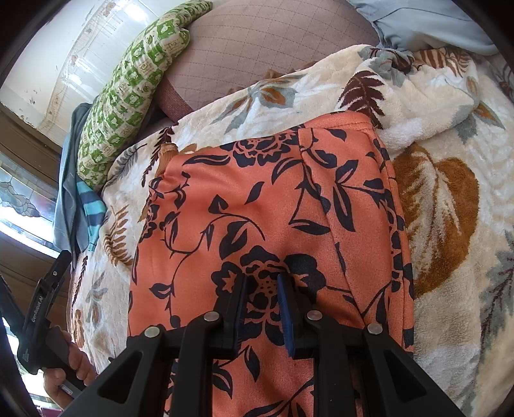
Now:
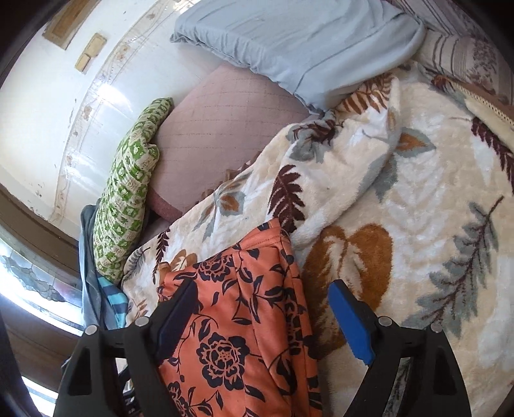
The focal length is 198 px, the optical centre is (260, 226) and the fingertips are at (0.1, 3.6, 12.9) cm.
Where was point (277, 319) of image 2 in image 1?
[384, 226]
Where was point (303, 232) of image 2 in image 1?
[395, 133]
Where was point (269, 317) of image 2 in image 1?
[373, 221]
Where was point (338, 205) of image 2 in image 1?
[435, 123]
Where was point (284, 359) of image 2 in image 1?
[387, 297]
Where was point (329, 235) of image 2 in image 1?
[419, 151]
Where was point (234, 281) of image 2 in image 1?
[296, 160]
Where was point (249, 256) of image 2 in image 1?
[331, 136]
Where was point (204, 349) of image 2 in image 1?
[231, 274]
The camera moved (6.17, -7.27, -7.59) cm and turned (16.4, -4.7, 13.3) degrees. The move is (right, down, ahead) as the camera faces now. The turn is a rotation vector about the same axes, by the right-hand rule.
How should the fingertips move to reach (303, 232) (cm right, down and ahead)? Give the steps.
Same point in image 1: (395, 133)
Lens distortion: too large to triangulate
Estimated depth ~ 21.4 cm
Right of the camera = (x - centre x) * depth / focal length = (303 - 260) * 21.4 / 198 = 4.6 cm
Down from the camera = (y - centre y) * depth / focal length = (232 - 226) * 21.4 / 198 = 0.6 cm
From the fingertips = (right, down, depth) - fingertips = (4.6, 0.6, 21.4) - (0.1, 3.6, 12.9) = (4.5, -3.0, 8.5) cm
Between the fingers? no
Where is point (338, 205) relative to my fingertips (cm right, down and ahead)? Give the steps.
Same point in image 1: (435, 123)
Lens distortion: too large to triangulate
Estimated depth ~ 19.8 cm
Right of the camera ~ 8.3 cm
Down from the camera ~ -2.2 cm
From the fingertips = (right, down, depth) - fingertips = (8.3, -2.2, 19.8) - (0.1, 3.6, 12.9) = (8.2, -5.8, 6.9) cm
Between the fingers? no
